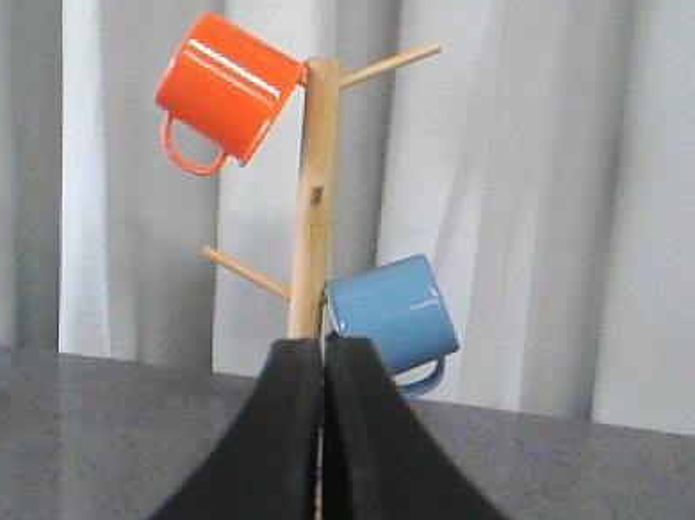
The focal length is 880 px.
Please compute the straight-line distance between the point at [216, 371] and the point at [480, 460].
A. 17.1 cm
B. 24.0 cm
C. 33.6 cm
B
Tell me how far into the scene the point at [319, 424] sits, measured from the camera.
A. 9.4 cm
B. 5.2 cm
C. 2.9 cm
A
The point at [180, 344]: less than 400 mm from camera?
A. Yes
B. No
B
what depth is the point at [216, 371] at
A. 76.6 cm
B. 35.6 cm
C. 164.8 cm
A
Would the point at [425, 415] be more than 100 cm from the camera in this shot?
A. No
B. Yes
A
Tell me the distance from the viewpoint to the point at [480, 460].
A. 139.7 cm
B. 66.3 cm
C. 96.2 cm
B
